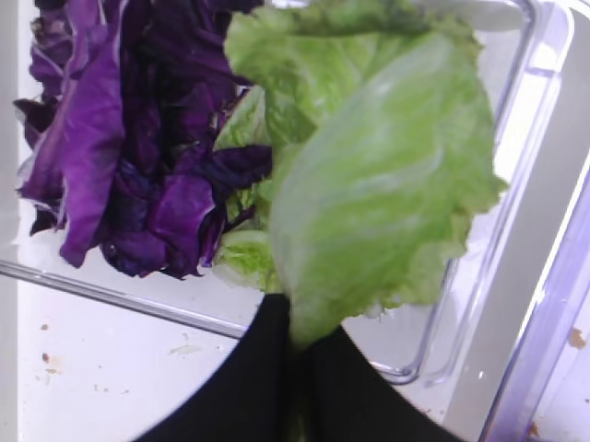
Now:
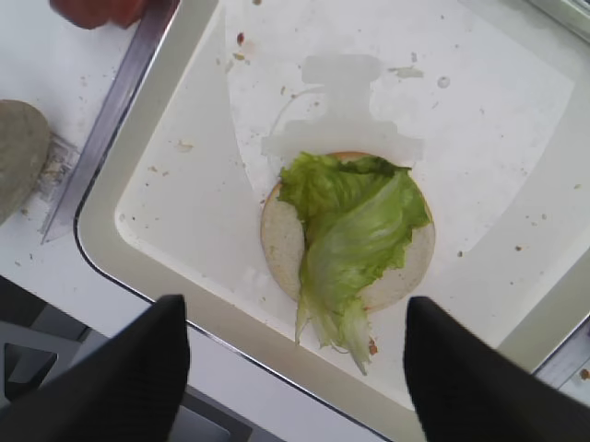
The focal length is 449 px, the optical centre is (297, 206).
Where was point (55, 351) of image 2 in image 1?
out of view
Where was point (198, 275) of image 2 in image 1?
out of view
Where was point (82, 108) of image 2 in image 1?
out of view
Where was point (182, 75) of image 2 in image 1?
[18, 395]
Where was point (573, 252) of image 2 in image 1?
out of view
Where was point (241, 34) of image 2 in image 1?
[44, 354]
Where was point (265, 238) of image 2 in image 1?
out of view
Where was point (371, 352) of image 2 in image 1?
out of view
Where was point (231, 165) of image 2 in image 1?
out of view
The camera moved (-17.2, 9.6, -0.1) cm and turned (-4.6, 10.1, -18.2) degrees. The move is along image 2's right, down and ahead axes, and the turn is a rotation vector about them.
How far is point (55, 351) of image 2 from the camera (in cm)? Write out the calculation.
Match in image 1: out of view, so can't triangulate
Estimated depth ≈ 45.2 cm
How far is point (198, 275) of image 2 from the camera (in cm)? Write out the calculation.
Match in image 1: out of view, so can't triangulate
Estimated depth ≈ 27.2 cm
